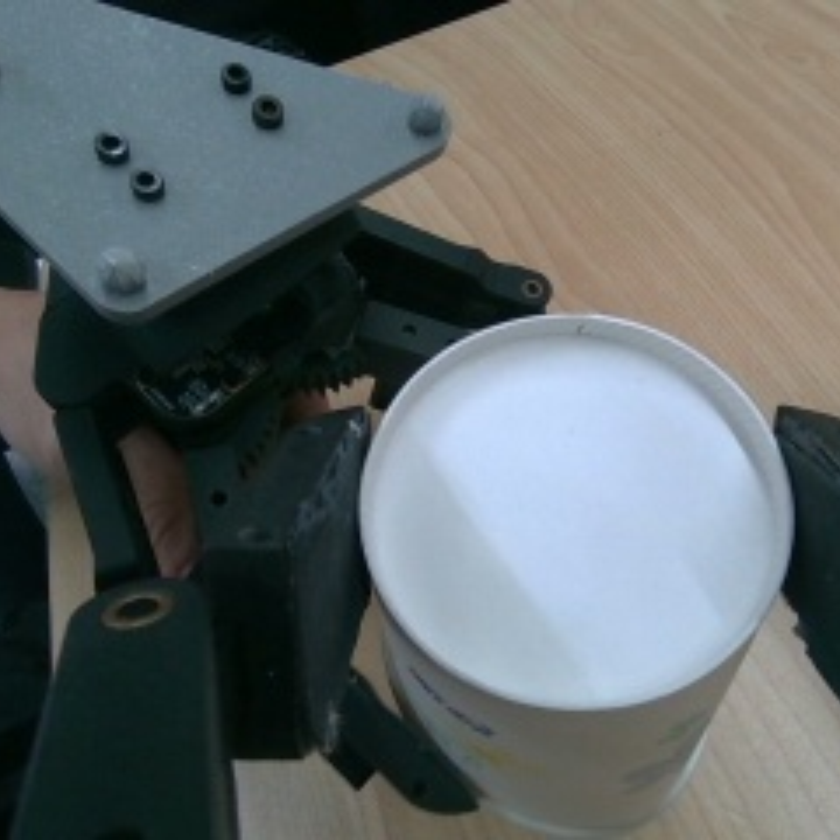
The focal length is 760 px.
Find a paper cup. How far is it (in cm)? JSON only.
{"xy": [579, 502], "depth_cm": 8.6}
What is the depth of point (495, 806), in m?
0.13
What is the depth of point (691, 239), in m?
0.32
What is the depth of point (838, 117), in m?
0.36
